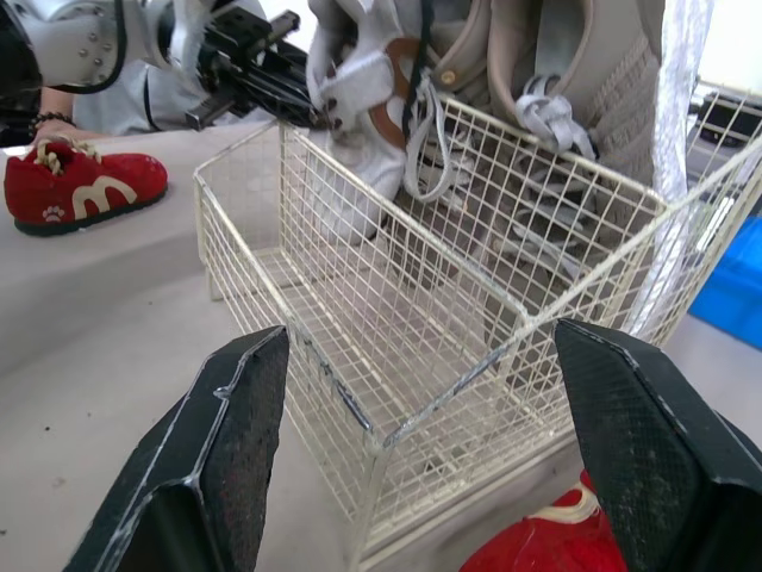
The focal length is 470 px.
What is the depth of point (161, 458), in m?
0.06
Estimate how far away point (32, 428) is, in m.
0.25
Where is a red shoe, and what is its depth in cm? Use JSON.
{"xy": [64, 190], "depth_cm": 40.8}
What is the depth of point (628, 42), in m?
0.20
